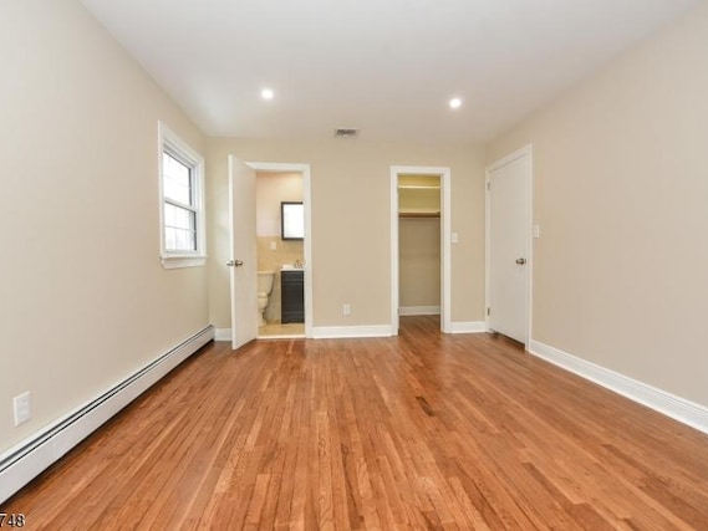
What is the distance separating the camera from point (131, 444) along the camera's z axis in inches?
66.4

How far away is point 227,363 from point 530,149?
3.50m

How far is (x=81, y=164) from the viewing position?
177cm

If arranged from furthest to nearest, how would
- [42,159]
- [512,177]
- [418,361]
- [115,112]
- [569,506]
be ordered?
1. [512,177]
2. [418,361]
3. [115,112]
4. [42,159]
5. [569,506]

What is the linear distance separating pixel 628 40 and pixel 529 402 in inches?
94.6

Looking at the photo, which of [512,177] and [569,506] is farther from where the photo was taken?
[512,177]

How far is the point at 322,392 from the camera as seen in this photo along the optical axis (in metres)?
2.32

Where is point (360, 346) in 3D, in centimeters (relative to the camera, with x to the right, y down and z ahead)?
(7, 86, 351)

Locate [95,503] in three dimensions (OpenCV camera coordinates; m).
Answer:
(-1.00, 0.91, 1.28)

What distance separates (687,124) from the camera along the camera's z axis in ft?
6.09

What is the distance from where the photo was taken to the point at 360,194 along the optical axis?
3902 mm

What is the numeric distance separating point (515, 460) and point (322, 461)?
0.88 meters

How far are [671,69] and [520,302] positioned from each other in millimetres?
2158

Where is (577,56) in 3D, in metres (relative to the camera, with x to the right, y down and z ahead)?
(1.55, -1.45, 2.27)

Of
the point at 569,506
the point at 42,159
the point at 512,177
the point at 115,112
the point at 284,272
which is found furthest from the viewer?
the point at 284,272

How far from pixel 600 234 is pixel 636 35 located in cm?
127

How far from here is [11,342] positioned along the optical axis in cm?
135

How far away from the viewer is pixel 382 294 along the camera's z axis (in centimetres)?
396

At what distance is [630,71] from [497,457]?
257 centimetres

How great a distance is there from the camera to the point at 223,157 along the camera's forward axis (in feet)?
12.4

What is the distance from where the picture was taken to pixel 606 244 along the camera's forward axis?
2382mm

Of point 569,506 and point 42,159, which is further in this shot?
point 42,159

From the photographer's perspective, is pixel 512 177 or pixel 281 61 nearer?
pixel 281 61
